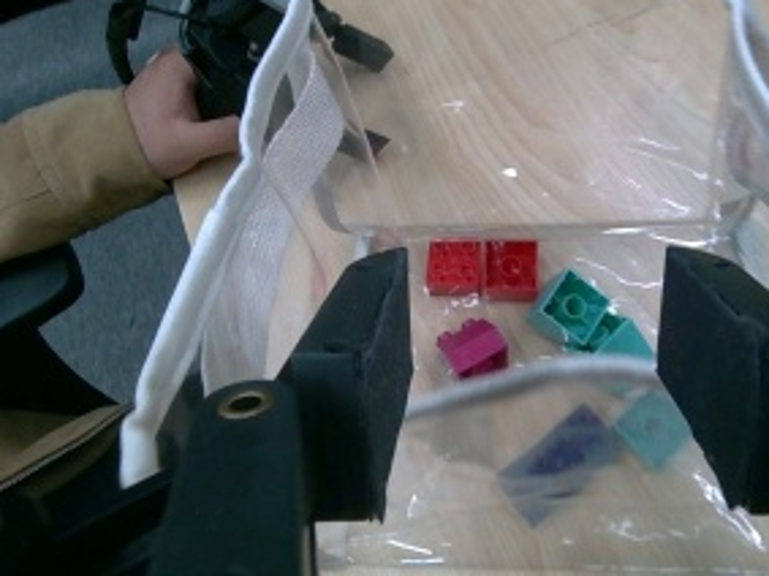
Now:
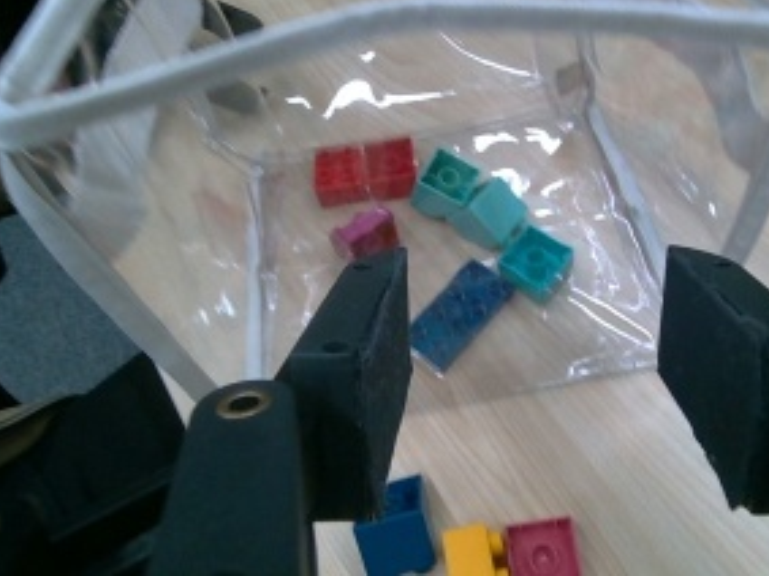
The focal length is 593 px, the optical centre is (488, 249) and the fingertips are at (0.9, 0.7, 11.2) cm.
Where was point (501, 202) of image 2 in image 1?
[627, 354]
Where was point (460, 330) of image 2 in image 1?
[558, 479]
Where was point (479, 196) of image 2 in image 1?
[604, 339]
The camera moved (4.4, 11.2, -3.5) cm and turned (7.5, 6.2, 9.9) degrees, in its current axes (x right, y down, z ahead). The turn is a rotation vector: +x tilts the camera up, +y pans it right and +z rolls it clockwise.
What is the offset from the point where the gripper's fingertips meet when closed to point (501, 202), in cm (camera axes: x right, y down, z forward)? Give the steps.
Match in image 1: (627, 354)
Lens distortion: small
Without the rotation = (627, 354) rotated by (-7.5, -6.2, -9.9) degrees = (587, 412)
Shift in y = 412 − 202 = 210 px
Pixels from centre = 412 − 249 = 163 px
Depth = (focal length × move down − pixels from centre × move ahead) ÷ shift = (593 × 11.2 − 163 × (-3.5)) ÷ 210 = (6641.6 − (-570.5)) ÷ 210 = 7212.1 ÷ 210 = 34.3 cm
Right of the camera = (x − centre x) × depth ÷ focal length = (501 − 488) × 34.3 ÷ 593 = 0.8 cm
Down from the camera = (y − centre y) × depth ÷ focal length = (202 − 249) × 34.3 ÷ 593 = -2.7 cm
From the fingertips = (right, down, depth) − fingertips = (0.8, -2.7, 34.3) − (0.9, 0.7, 11.2) = (-0.1, -3.4, 23.1) cm
If I closed now, would that point be between the fingertips? no
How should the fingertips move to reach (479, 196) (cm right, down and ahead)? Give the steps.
Match in image 1: (604, 339)
Lens distortion: small
Without the rotation = (604, 339) rotated by (-7.5, -6.2, -9.9) degrees = (561, 402)
Shift in y = 402 − 196 = 206 px
Pixels from centre = 402 − 249 = 153 px
Depth = (focal length × move down − pixels from centre × move ahead) ÷ shift = (593 × 11.2 − 153 × (-3.5)) ÷ 206 = (6641.6 − (-535.5)) ÷ 206 = 7177.1 ÷ 206 = 34.8 cm
Right of the camera = (x − centre x) × depth ÷ focal length = (479 − 488) × 34.8 ÷ 593 = -0.5 cm
Down from the camera = (y − centre y) × depth ÷ focal length = (196 − 249) × 34.8 ÷ 593 = -3.1 cm
From the fingertips = (right, down, depth) − fingertips = (-0.5, -3.1, 34.8) − (0.9, 0.7, 11.2) = (-1.4, -3.8, 23.6) cm
If I closed now, would that point be between the fingertips? no
